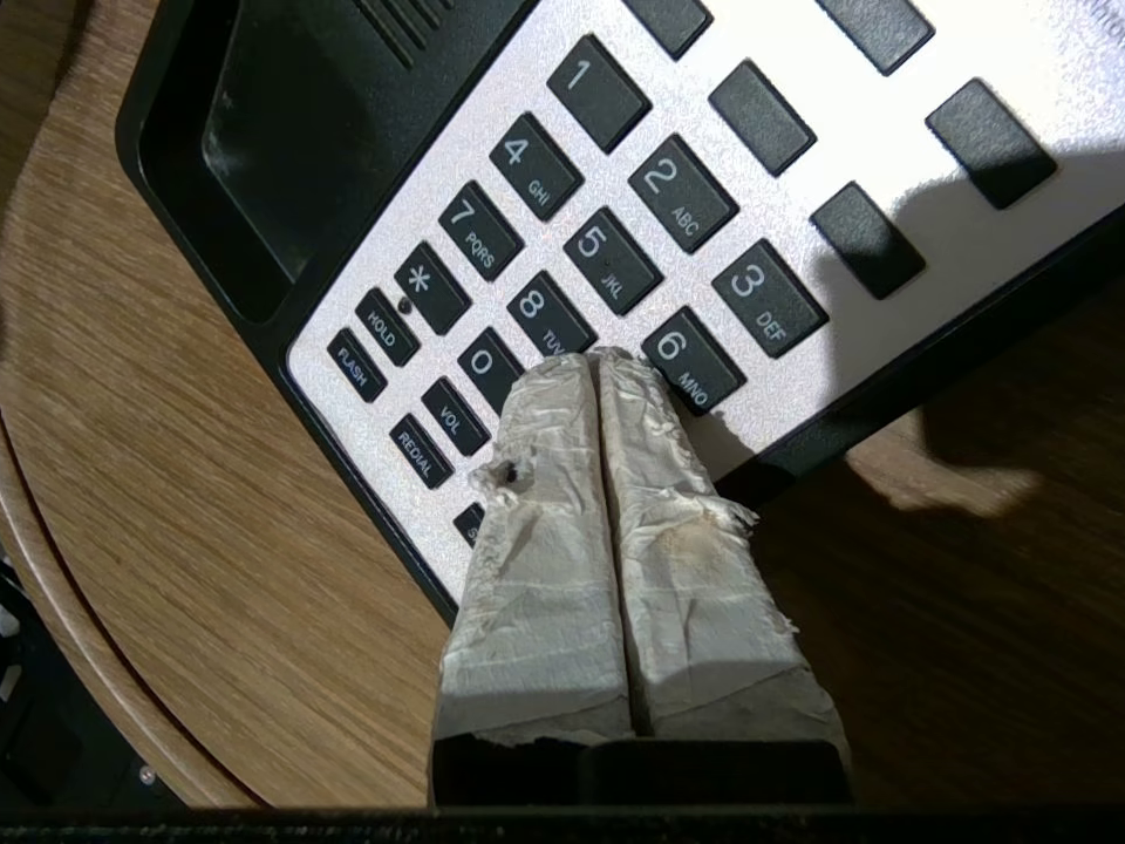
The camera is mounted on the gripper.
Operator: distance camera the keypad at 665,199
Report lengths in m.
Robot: 0.107 m
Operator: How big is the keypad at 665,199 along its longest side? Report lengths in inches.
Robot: 0.6 in
